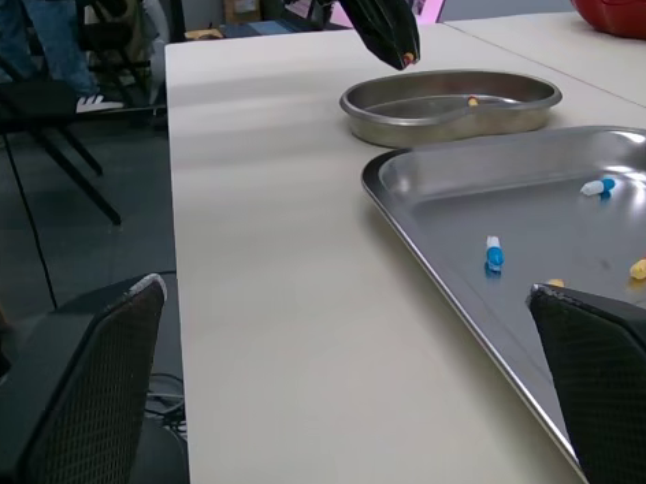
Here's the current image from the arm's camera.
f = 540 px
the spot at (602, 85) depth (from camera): 54.7 cm
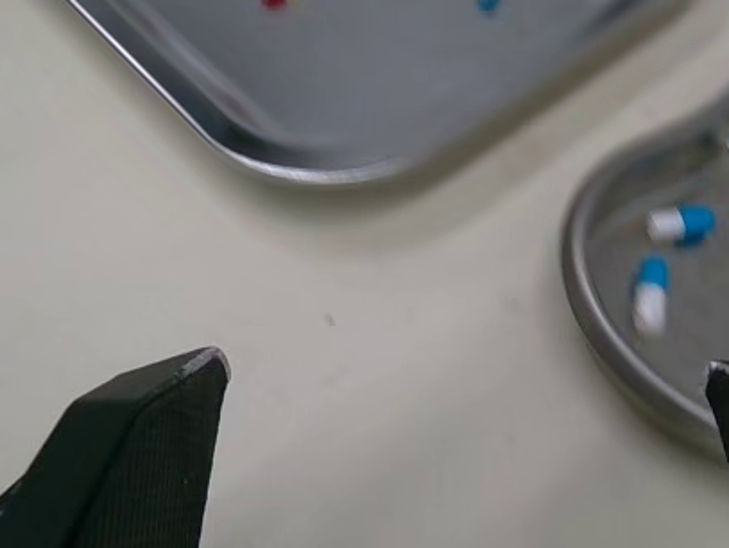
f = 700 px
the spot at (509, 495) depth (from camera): 16.7 cm
